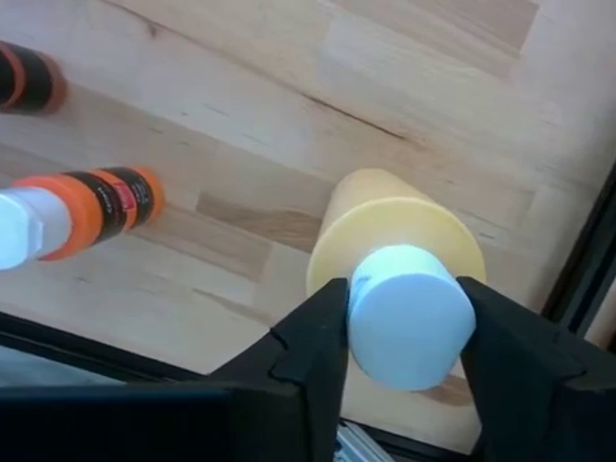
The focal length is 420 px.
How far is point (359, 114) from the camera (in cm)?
23.3
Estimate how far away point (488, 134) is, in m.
0.241
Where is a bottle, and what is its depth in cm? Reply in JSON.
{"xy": [37, 220], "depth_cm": 14.0}
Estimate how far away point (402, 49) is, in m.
0.227
